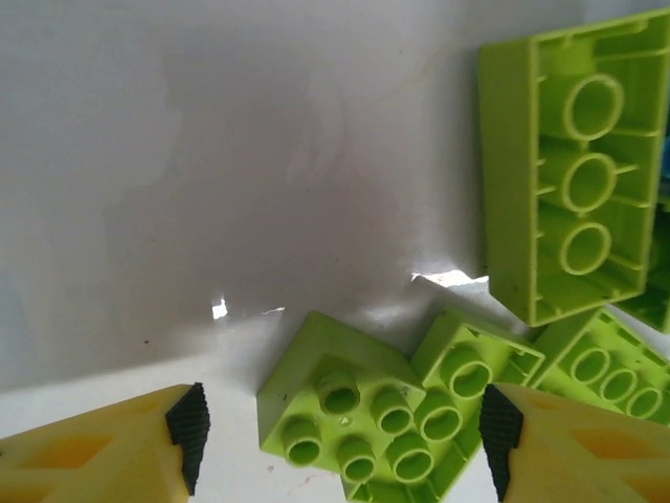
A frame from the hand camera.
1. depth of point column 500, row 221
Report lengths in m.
0.099 m
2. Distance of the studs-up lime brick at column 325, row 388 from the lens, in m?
0.094 m
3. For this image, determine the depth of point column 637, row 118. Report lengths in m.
0.087 m
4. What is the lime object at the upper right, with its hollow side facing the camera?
A toy building brick
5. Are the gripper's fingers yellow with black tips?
Yes, both fingers are yellow with black tips.
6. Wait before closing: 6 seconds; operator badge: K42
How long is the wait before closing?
The wait before closing is 6 seconds.
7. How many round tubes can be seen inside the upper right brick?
Three
